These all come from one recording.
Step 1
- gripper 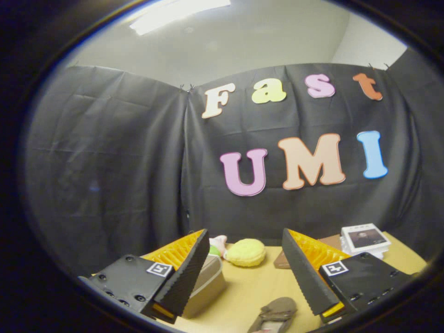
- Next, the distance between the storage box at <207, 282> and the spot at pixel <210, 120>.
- 1153 mm.
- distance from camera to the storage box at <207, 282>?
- 283 mm.
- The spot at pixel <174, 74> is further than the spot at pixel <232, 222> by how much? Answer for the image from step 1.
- 444 mm.
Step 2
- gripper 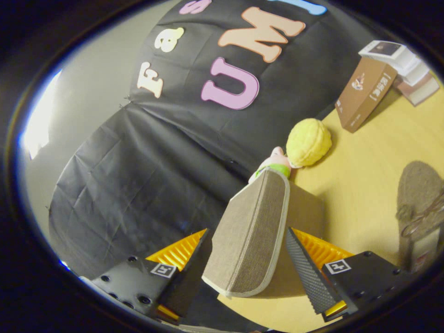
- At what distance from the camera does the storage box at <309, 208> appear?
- 247 mm.
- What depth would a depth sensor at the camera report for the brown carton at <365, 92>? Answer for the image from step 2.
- 194 mm.
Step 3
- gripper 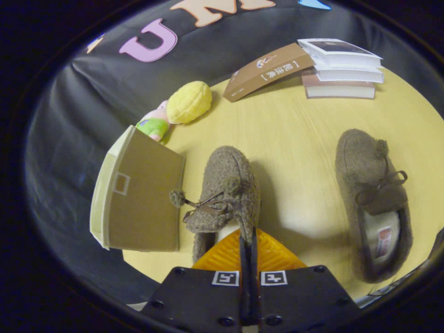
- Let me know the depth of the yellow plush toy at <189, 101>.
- 395 mm.
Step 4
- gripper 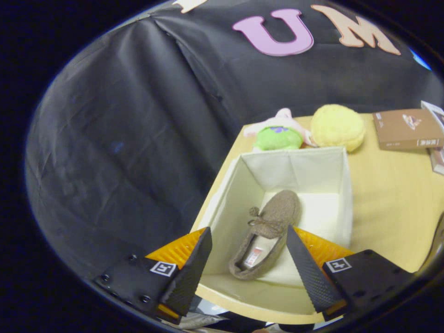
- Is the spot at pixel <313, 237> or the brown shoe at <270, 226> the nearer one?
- The spot at pixel <313, 237>.
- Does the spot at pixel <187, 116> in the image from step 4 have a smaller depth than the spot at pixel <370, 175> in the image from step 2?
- No.
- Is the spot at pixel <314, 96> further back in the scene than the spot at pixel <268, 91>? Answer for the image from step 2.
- No.
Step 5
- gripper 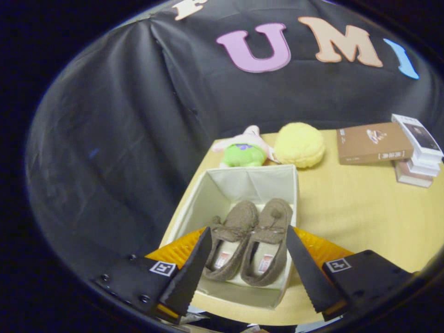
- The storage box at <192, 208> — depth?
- 294 mm.
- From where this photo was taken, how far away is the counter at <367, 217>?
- 224 mm.
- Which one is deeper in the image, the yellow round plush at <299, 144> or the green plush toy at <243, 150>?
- The green plush toy.
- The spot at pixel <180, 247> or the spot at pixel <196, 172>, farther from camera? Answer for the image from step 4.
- The spot at pixel <196, 172>.
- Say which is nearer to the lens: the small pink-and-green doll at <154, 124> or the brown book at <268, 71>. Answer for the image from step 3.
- The brown book.
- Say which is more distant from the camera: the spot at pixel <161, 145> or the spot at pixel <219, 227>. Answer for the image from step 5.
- The spot at pixel <161, 145>.
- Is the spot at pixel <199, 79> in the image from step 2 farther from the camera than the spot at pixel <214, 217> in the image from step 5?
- Yes.
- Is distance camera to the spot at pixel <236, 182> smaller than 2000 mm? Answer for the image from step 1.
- Yes.
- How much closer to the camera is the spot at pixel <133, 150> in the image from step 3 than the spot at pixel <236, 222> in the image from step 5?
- 49 mm.
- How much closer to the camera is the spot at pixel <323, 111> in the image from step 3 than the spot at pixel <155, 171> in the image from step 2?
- 649 mm.
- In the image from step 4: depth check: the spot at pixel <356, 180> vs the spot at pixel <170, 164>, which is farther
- The spot at pixel <170, 164>.
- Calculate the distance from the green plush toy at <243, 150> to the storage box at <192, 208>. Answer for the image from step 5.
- 259 mm.
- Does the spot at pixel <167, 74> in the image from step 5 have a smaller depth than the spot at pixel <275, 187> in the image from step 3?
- No.
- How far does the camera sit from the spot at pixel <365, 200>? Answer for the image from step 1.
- 531 mm.
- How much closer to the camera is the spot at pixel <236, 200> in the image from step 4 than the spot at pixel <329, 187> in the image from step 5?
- 60 mm.
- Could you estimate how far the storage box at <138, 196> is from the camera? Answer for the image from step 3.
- 254 mm.
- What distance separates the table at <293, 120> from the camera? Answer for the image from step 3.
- 269 mm.
